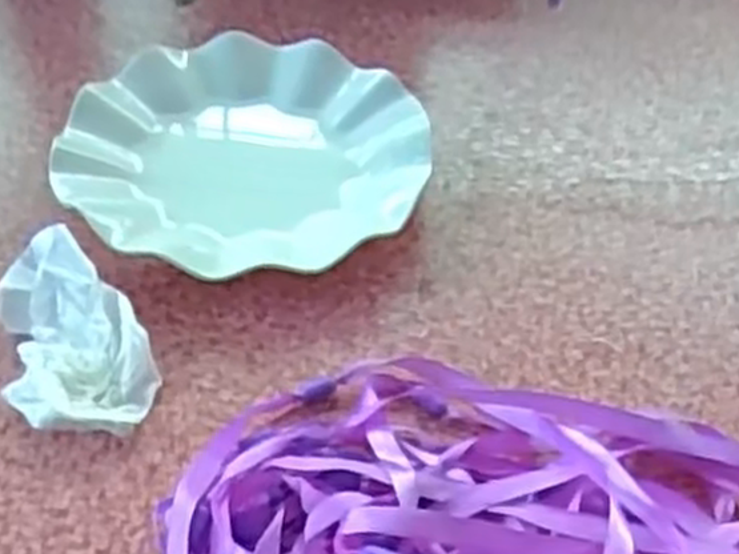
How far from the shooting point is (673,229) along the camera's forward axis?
0.532 meters

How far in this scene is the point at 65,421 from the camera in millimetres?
418

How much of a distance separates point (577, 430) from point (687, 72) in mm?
312

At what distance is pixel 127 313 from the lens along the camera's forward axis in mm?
450

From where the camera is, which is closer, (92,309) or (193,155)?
(92,309)

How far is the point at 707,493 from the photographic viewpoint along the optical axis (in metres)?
0.419

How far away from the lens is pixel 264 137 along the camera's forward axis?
1.789 feet

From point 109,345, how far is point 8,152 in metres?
0.156

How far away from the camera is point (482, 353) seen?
46.5cm

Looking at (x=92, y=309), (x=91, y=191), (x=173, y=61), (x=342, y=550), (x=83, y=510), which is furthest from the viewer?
(x=173, y=61)

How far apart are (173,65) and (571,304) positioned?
253 mm

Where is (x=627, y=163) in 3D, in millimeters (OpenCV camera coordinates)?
(143, -63, 567)

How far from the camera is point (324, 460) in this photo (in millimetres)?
404

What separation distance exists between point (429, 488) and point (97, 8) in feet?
1.313

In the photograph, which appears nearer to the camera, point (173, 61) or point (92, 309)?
point (92, 309)

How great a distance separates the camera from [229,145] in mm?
542

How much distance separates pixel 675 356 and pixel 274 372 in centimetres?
18.3

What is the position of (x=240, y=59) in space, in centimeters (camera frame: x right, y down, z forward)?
(-7.2, -12.1, 57.6)

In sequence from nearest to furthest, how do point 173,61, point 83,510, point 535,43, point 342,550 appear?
1. point 342,550
2. point 83,510
3. point 173,61
4. point 535,43

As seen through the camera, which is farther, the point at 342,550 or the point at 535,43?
the point at 535,43

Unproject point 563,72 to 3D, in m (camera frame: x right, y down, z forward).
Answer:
(0.119, -0.125, 0.627)

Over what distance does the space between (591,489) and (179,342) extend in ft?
0.620

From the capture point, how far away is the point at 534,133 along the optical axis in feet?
1.909
